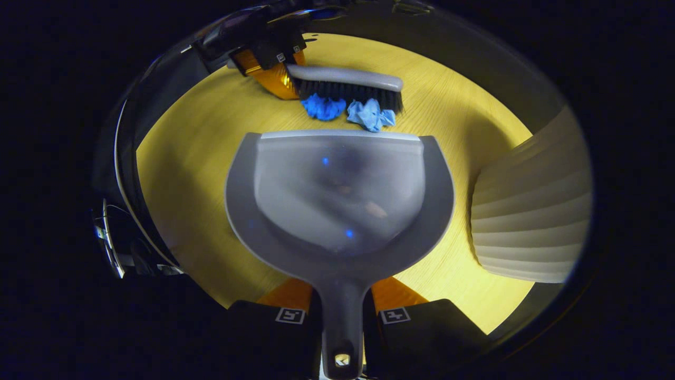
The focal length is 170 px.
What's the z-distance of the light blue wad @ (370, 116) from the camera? 154 millimetres
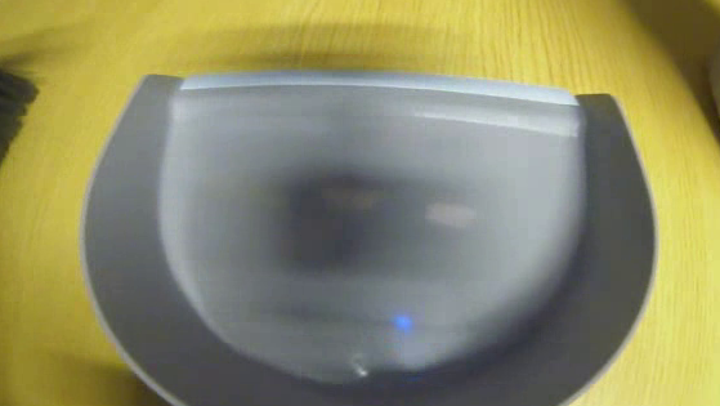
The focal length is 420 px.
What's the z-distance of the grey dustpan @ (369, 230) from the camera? 156 millimetres
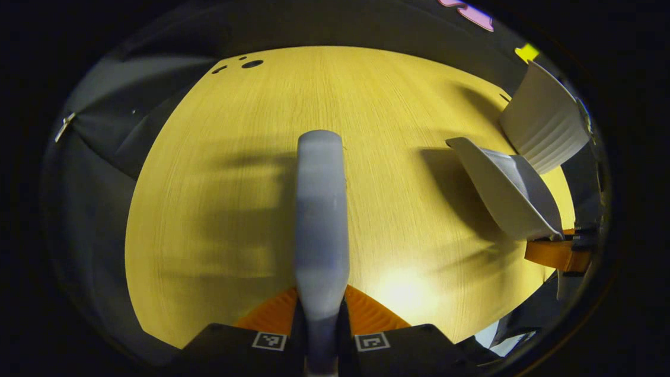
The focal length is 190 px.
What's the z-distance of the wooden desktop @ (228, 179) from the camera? 196 millimetres
